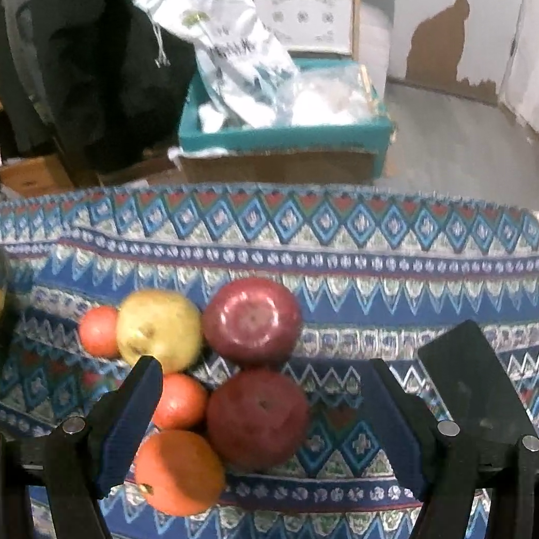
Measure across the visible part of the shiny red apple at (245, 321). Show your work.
Real size ≈ 7.2 cm
Endpoints: (202, 321), (302, 321)
Apparent size = 302 - 202 = 100 px
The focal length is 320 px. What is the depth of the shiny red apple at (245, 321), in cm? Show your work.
Depth = focal length * real size / apparent size = 320 * 7.2 / 100 = 23.0 cm
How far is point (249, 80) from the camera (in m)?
0.463
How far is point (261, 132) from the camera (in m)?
0.454
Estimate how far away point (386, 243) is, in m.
0.299
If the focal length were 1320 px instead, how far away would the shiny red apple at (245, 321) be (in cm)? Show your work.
Depth = focal length * real size / apparent size = 1320 * 7.2 / 100 = 95.0 cm
